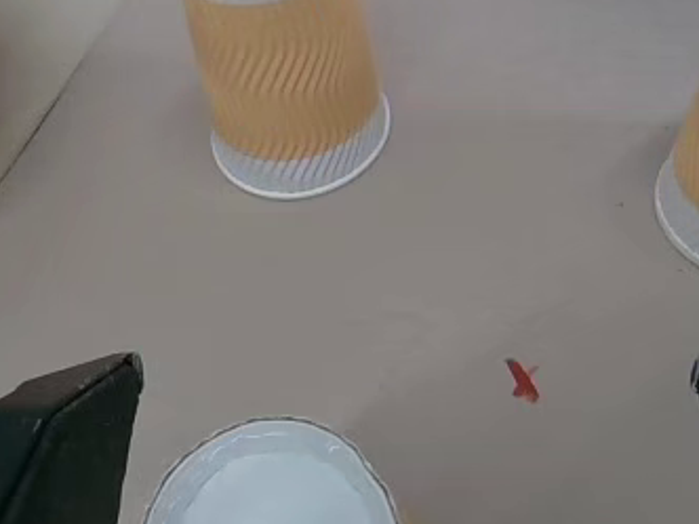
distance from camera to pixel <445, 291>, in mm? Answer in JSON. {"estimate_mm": 281}
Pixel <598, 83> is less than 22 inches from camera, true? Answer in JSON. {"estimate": true}
